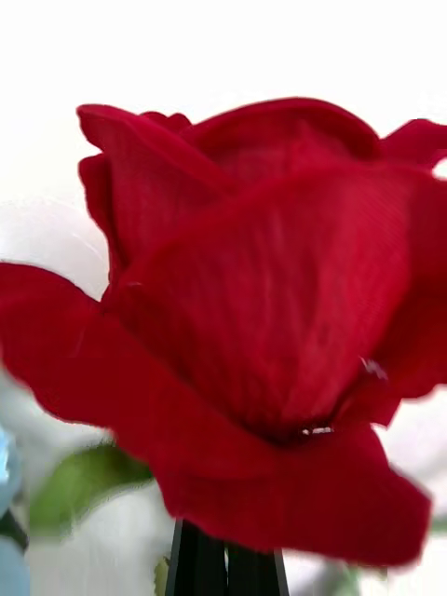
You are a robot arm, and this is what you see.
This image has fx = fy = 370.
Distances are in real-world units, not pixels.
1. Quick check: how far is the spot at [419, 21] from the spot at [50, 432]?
16.9 cm
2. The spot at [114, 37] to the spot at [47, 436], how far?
12.1 cm
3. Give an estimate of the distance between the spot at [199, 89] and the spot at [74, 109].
3.7 cm
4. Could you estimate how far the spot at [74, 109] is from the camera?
10.4 cm
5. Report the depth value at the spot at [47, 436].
11.4 cm
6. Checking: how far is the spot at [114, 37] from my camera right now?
10.3 cm
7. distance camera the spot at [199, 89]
10.6 cm
